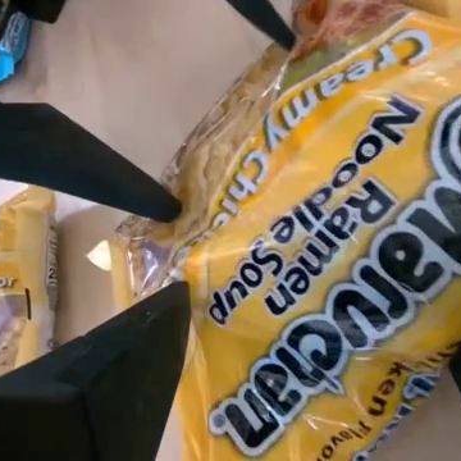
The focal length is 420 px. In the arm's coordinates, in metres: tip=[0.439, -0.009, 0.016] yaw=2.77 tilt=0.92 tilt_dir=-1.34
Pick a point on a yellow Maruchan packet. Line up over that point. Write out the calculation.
Yellow Maruchan packet: pixel (404, 151)
Where the gripper would land: (313, 302)
Gap right in the picture ≈ 0.034 m
Gap up in the picture ≈ 0.023 m
Picture right, in the arm's axes = (cos(yaw), sin(yaw)) = (cos(2.77), sin(2.77)) = (-0.932, 0.363)
Picture up, in the arm's axes = (-sin(yaw), cos(yaw)) = (-0.363, -0.932)
Move = gap right × picture right + gap up × picture up = 0.034 × (-0.932, 0.363) + 0.023 × (-0.363, -0.932) = (-0.040, -0.009) m
Target = tip + move = (0.439, -0.009) + (-0.040, -0.009) = (0.399, -0.018) m
Length of the move = √((-0.040)² + (-0.009)²) = 0.041 m
Lined up already (within 0.02 m)? 0.041 ≥ 0.02, so no
